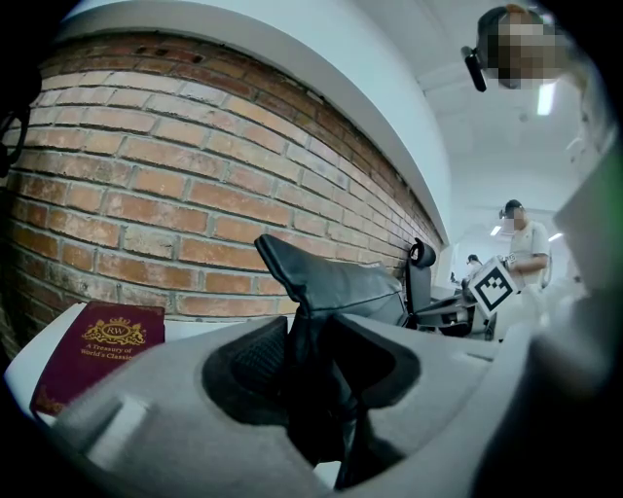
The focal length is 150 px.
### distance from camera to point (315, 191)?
0.402 m

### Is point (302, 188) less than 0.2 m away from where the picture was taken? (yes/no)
no

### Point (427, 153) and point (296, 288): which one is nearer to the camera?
point (296, 288)

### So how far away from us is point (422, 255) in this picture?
0.718 m

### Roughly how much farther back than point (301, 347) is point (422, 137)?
0.487 m

